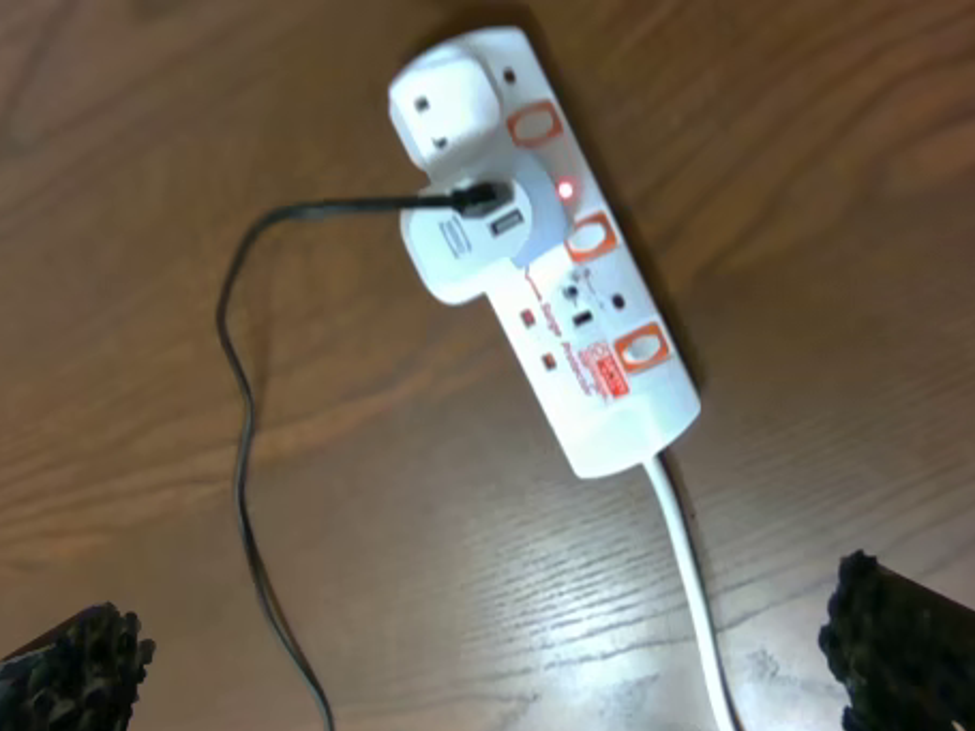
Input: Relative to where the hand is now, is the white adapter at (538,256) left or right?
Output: The white adapter at (538,256)? right.
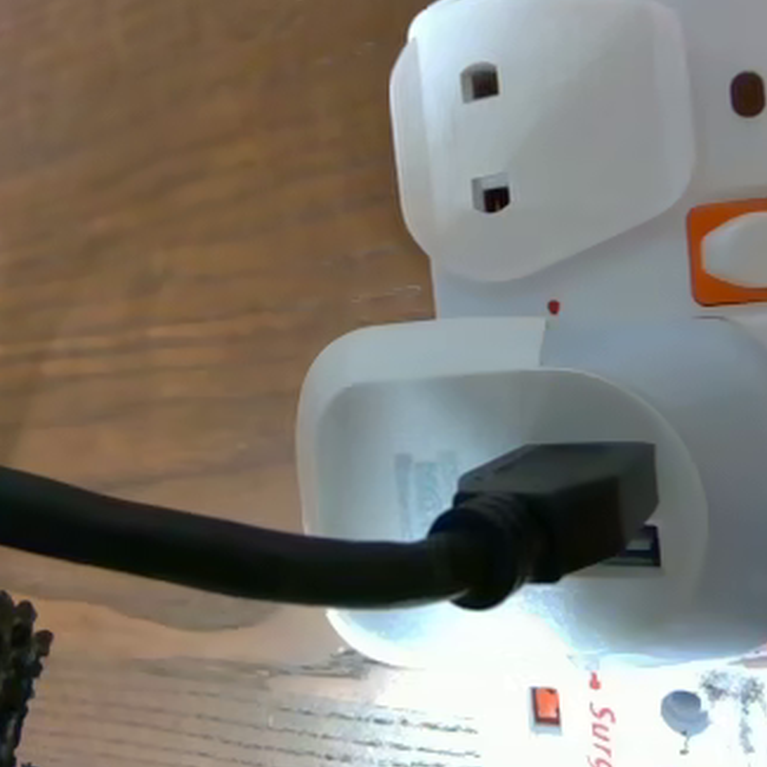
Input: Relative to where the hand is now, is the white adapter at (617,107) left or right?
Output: The white adapter at (617,107)? right.
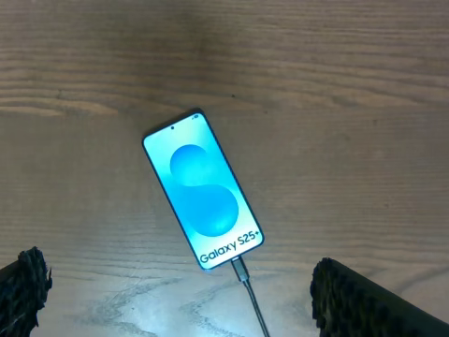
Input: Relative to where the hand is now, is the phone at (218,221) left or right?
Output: The phone at (218,221)? right.
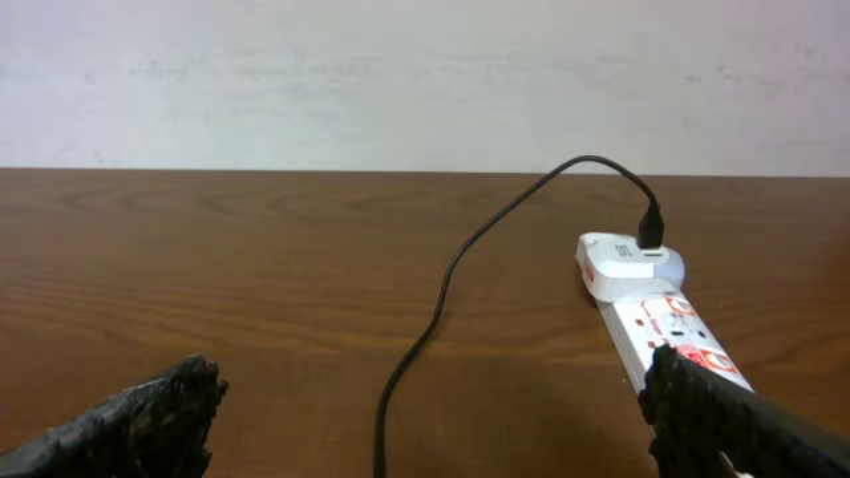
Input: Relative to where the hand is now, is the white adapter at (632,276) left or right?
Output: The white adapter at (632,276)? right.
